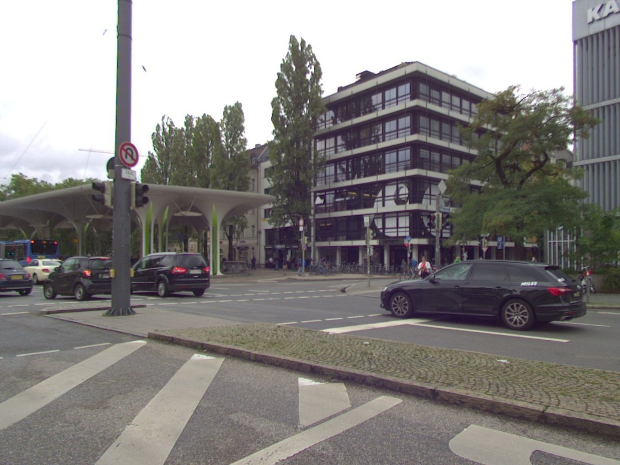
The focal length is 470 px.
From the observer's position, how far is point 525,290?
9.19m

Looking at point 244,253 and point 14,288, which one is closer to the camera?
point 14,288

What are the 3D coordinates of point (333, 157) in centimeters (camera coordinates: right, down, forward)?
(305, -912, 5858)

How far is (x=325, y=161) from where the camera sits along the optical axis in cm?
5976

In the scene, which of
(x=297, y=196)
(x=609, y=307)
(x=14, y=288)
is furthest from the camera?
(x=297, y=196)

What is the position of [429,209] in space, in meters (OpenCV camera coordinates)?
(12.77, -2.36, 49.48)

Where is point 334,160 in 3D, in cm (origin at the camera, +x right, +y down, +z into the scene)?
(310, -876, 5851)

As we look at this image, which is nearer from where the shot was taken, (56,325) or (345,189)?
(56,325)

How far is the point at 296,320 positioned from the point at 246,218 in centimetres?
6783

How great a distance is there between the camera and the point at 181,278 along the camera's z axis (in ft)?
56.8

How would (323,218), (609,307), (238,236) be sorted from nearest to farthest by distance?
(609,307) < (323,218) < (238,236)

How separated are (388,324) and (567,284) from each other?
367 centimetres

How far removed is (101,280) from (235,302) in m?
4.86

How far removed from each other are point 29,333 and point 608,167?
36866mm

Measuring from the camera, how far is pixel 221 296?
19.9m

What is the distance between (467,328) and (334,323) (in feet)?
9.39

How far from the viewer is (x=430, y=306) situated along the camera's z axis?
10666 millimetres

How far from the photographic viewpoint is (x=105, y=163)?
440 inches

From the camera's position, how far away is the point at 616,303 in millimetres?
9107

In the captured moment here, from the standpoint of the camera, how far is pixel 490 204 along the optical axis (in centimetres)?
2053

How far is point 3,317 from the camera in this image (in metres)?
11.6

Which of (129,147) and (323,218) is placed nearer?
(129,147)

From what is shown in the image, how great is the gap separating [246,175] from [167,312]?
200 ft
